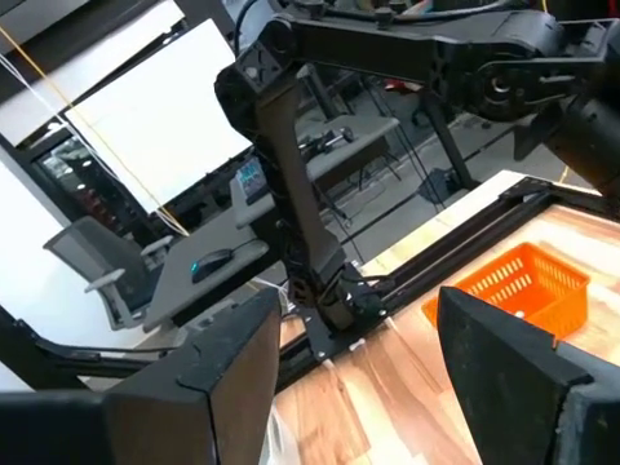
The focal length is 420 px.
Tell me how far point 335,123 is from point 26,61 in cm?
279.9

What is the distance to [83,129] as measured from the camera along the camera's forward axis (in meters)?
2.855

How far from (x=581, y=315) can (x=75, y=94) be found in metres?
3.433

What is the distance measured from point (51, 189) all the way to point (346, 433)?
3.583 meters

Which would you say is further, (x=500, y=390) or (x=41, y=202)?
(x=41, y=202)

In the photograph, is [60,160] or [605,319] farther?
[60,160]

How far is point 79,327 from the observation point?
118.71 inches

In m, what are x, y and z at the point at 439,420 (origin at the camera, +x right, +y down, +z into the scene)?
(0.135, 0.196, 0.429)

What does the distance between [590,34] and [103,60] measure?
3384 millimetres

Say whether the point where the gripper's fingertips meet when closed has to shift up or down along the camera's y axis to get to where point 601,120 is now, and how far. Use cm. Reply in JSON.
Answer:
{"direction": "up", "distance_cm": 8.7}

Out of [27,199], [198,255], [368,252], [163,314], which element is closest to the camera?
[163,314]

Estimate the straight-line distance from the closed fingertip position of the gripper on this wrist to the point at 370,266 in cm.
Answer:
67.0

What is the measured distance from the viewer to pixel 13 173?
3.155m

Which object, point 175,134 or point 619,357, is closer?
point 619,357

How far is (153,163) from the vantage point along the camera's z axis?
2.973 m

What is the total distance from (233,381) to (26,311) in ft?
10.905

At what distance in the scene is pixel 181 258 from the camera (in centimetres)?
130.9

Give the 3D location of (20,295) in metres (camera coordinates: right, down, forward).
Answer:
(-1.907, 0.413, 2.804)

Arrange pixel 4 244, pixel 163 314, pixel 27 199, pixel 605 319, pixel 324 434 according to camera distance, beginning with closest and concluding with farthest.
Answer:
pixel 605 319 < pixel 324 434 < pixel 163 314 < pixel 4 244 < pixel 27 199

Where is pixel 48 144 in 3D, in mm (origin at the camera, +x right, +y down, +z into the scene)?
(-2009, -681, 3270)

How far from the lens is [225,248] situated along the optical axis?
1081 millimetres

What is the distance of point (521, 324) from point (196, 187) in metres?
3.175

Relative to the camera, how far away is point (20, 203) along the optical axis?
3.092 meters

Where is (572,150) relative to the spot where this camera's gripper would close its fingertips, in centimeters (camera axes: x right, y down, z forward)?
(15.8, -7.2, 15.8)

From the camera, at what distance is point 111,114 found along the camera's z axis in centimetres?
287.5

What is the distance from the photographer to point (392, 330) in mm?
592

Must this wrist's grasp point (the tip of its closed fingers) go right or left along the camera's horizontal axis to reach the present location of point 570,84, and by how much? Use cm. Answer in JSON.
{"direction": "right", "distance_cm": 13.9}
